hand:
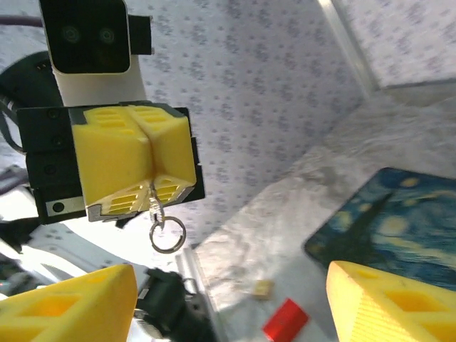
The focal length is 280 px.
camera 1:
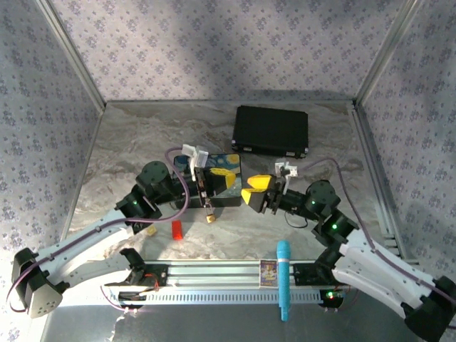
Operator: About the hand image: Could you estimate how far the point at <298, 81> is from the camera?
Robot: 782 millimeters
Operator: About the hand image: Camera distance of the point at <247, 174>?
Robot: 789 millimeters
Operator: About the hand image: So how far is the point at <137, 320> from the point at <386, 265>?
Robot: 347 millimeters
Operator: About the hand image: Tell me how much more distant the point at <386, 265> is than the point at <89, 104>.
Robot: 133 millimeters
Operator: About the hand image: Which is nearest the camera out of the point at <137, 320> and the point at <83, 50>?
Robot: the point at <83, 50>
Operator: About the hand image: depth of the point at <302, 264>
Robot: 472 millimeters
